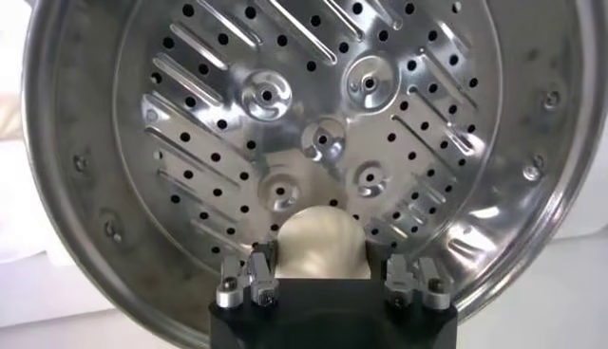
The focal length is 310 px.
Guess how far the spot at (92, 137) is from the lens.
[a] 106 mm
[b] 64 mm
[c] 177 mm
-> [c]
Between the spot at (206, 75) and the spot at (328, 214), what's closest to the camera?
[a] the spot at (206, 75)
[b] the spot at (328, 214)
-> [a]
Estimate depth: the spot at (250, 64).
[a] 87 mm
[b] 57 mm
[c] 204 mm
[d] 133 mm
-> [c]
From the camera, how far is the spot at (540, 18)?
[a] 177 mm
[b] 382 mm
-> [a]
